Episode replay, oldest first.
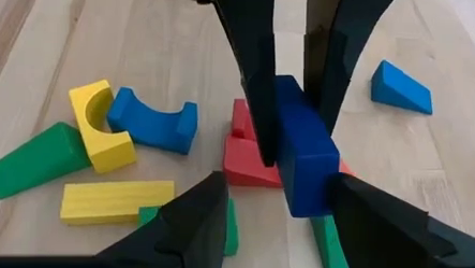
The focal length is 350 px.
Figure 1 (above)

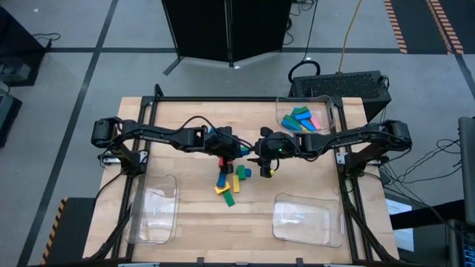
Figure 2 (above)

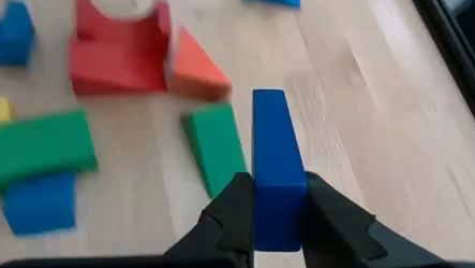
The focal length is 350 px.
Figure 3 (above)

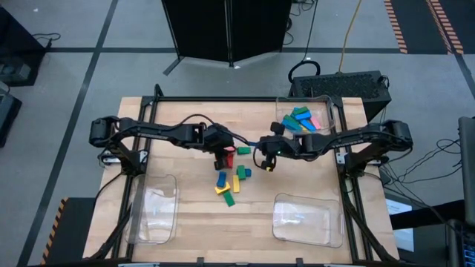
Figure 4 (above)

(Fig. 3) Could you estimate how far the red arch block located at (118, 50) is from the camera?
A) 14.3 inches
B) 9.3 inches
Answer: B)
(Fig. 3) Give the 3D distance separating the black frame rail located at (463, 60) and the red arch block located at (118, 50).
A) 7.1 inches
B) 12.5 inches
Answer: B)
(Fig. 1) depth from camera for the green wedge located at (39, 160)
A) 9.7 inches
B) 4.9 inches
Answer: A)
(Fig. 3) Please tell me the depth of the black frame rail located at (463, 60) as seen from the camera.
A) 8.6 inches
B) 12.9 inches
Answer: B)
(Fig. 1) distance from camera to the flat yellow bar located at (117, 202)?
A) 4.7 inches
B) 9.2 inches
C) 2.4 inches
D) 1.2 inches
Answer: B)
